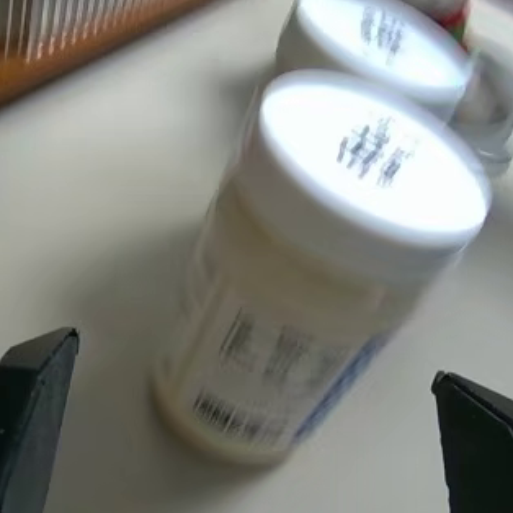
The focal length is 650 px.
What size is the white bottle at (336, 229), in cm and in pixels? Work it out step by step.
Actual size ≈ 10.4 cm
Endpoints: (224, 456), (402, 99)
Size in pixels = √((402 - 224)² + (456 - 99)²) = 399 px
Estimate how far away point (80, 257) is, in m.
0.21
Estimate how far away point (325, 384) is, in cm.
15.9
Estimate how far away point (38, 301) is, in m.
0.19
